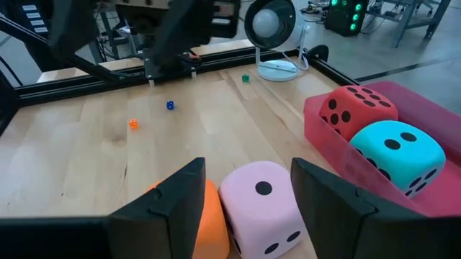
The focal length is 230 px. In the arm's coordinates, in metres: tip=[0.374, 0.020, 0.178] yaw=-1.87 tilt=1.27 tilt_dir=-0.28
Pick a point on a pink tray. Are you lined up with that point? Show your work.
Pink tray: at (324, 140)
Spot straight below the gripper: below the image
Error right in the image ~ 0.121 m
Error up in the image ~ 0.190 m
Image right, in the arm's axes = (cos(yaw), sin(yaw)) = (cos(-1.87), sin(-1.87)) = (-0.295, -0.956)
Image up, in the arm's axes = (-sin(yaw), cos(yaw)) = (0.956, -0.295)
Move = error right * image right + error up * image up = 0.121 * (-0.295, -0.956) + 0.190 * (0.956, -0.295) = (0.146, -0.172) m
Target = tip + move = (0.374, 0.020) + (0.146, -0.172) = (0.520, -0.152) m
Length of the move = sqrt(0.146**2 + (-0.172)**2) = 0.226 m
Lined up (within 0.02 m)? 0.226 >= 0.02, so no
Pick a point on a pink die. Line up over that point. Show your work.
Pink die: at (263, 208)
Spot straight below the gripper: below the image
Error right in the image ~ 0.013 m
Error up in the image ~ 0.051 m
Image right, in the arm's axes = (cos(yaw), sin(yaw)) = (cos(-1.87), sin(-1.87)) = (-0.295, -0.956)
Image up, in the arm's axes = (-sin(yaw), cos(yaw)) = (0.956, -0.295)
Move = error right * image right + error up * image up = 0.013 * (-0.295, -0.956) + 0.051 * (0.956, -0.295) = (0.045, -0.027) m
Target = tip + move = (0.374, 0.020) + (0.045, -0.027) = (0.419, -0.007) m
Length of the move = sqrt(0.045**2 + (-0.027)**2) = 0.052 m
Already lined up (within 0.02 m)? 0.052 >= 0.02, so no
